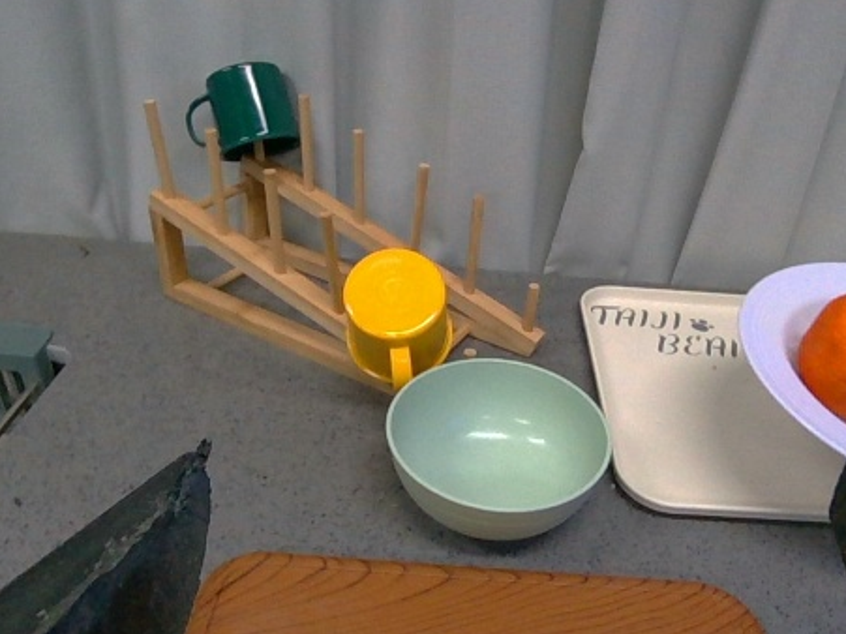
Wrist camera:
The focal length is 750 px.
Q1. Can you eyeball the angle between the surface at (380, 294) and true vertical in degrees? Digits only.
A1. 52

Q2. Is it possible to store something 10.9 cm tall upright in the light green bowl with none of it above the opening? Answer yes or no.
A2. no

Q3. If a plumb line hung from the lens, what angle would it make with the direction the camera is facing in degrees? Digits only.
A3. 58

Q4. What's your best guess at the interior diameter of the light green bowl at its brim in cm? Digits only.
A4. 13.1

